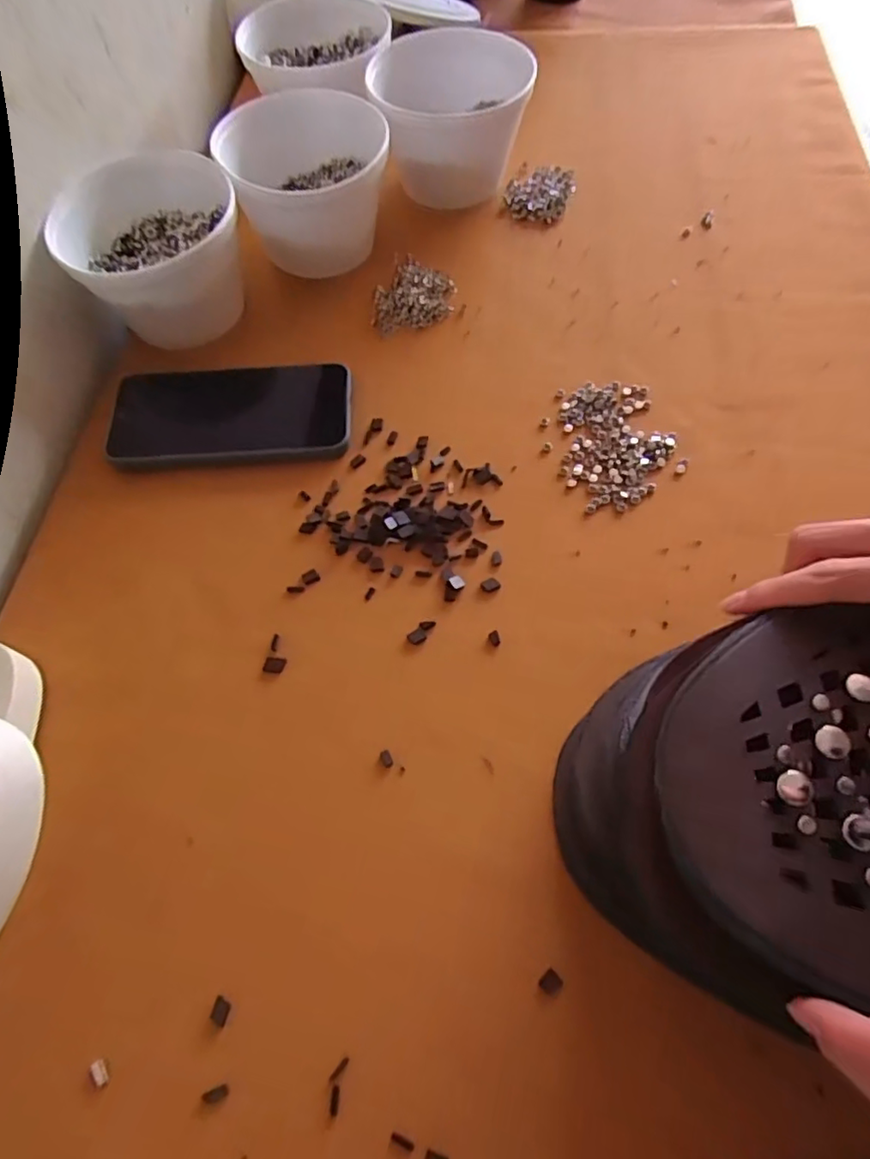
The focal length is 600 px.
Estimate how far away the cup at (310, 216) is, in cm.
46.8
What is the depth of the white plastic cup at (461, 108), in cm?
50.0
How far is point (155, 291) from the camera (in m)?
0.400
